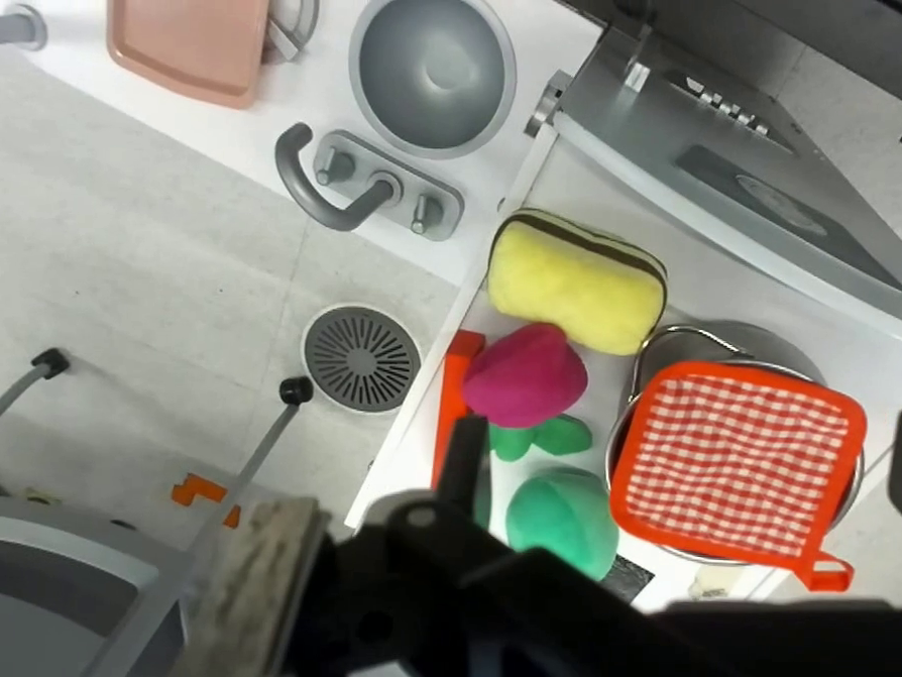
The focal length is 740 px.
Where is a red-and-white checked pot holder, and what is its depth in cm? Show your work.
Position in the image: (744, 440)
Opposite edges: (628, 431), (842, 495)
Size in pixels = sqrt((842 - 628)**2 + (495 - 431)**2) = 223 px
Actual size ~ 10.8 cm
Distance from the camera = focal length * actual size / size in pixels = 740 * 10.8 / 223 = 35.8 cm
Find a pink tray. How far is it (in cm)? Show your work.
Position in the image: (183, 41)
Opposite edges: (110, 53), (261, 53)
Size in pixels = 261 - 110 = 151 px
Actual size ~ 14.8 cm
Distance from the camera = focal length * actual size / size in pixels = 740 * 14.8 / 151 = 72.5 cm
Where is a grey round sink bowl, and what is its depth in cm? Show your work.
Position in the image: (434, 64)
Opposite edges: (351, 79), (515, 79)
Size in pixels = 515 - 351 = 164 px
Actual size ~ 15.6 cm
Distance from the camera = focal length * actual size / size in pixels = 740 * 15.6 / 164 = 70.4 cm
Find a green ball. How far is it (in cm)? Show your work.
Position in the image: (559, 511)
Opposite edges: (514, 495), (617, 536)
Size in pixels = sqrt((617 - 514)**2 + (536 - 495)**2) = 111 px
Actual size ~ 6.1 cm
Distance from the camera = focal length * actual size / size in pixels = 740 * 6.1 / 111 = 40.7 cm
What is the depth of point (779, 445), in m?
0.349
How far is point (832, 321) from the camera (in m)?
0.381
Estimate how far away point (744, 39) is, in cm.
111.0
